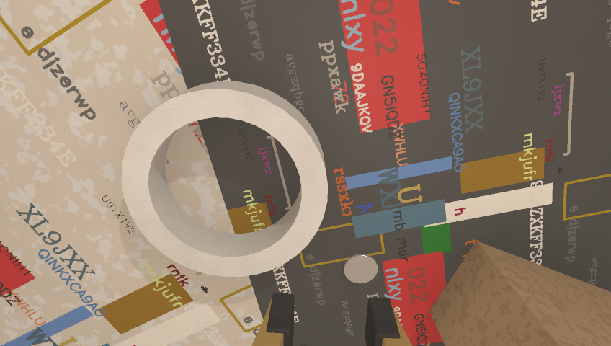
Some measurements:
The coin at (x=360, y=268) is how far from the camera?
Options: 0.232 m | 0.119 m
0.232 m
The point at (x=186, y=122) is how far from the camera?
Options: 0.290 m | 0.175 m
0.175 m
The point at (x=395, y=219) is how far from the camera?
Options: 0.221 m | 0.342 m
0.221 m
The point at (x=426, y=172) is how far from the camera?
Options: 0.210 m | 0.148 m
0.210 m
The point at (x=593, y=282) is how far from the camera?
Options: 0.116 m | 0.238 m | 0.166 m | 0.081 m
0.238 m
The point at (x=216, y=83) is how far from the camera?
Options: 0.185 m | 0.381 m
0.185 m
